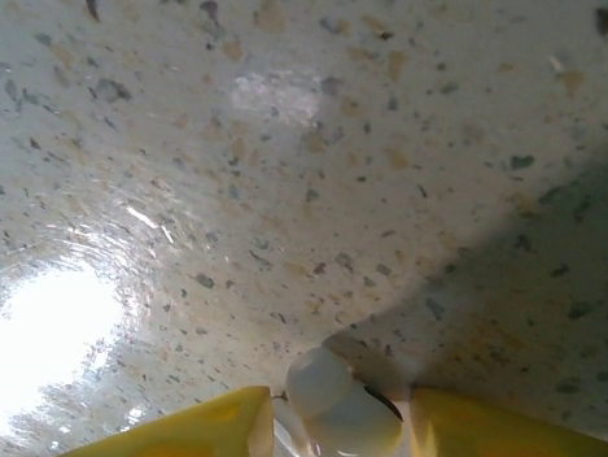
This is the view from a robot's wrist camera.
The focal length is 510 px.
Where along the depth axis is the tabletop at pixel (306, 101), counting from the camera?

6.2 cm

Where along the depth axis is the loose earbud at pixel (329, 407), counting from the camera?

8.5 cm

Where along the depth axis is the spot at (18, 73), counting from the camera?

8.0 cm

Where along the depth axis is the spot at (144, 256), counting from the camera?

9.7 cm

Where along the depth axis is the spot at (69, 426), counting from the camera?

17.9 cm

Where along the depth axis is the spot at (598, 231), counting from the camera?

5.7 cm

